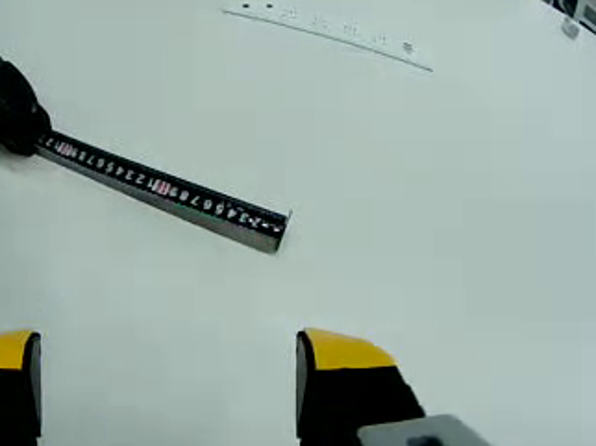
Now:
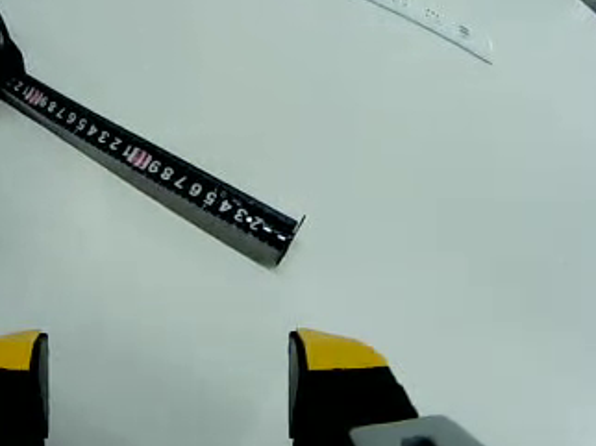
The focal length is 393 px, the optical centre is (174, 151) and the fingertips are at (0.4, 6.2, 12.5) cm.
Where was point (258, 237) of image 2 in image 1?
[259, 231]
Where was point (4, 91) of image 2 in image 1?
[38, 147]
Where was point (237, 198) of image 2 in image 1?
[240, 206]
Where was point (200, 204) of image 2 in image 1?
[213, 214]
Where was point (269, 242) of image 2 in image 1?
[268, 233]
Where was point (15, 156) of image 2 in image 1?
[52, 199]
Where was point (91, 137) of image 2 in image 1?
[120, 176]
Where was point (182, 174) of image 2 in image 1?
[195, 195]
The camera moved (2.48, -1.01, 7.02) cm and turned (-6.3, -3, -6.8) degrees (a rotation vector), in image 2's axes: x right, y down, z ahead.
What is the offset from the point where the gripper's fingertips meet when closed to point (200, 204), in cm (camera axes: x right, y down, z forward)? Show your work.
In image 1: (213, 214)
Lens distortion: small
Without the rotation = (213, 214) rotated by (6.3, 3, 6.8) degrees = (228, 176)
Disparity in x = 228 - 200 = 28 px
Pixels from centre = 228 - 174 = 54 px
Depth = (focal length · move right - pixels from centre · move ahead) / disparity = (393 · 2.48 - 54 · 7.02) / 28 = (974.64 - 379.08) / 28 = 595.56 / 28 = 21.3 cm
Right of the camera = (x - centre x) · depth / focal length = (200 - 174) · 21.3 / 393 = 1.4 cm
Down from the camera = (y - centre y) · depth / focal length = (204 - 151) · 21.3 / 393 = 2.9 cm
From the fingertips = (right, down, depth) - fingertips = (1.4, 2.9, 21.3) - (0.4, 6.2, 12.5) = (1.0, -3.3, 8.8) cm
Between the fingers? no
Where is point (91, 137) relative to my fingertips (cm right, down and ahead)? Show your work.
In image 1: (120, 176)
Lens distortion: small
Without the rotation = (120, 176) rotated by (6.3, 3, 6.8) degrees = (141, 127)
Disparity in x = 141 - 91 = 50 px
Pixels from centre = 141 - 174 = -33 px
Depth = (focal length · move right - pixels from centre · move ahead) / disparity = (393 · 2.48 - (-33) · 7.02) / 50 = (974.64 - (-231.66)) / 50 = 1206.3 / 50 = 24.1 cm
Right of the camera = (x - centre x) · depth / focal length = (91 - 174) · 24.1 / 393 = -5.1 cm
Down from the camera = (y - centre y) · depth / focal length = (137 - 151) · 24.1 / 393 = -0.9 cm
From the fingertips = (right, down, depth) - fingertips = (-5.1, -0.9, 24.1) - (0.4, 6.2, 12.5) = (-5.5, -7.1, 11.6) cm
Between the fingers? no
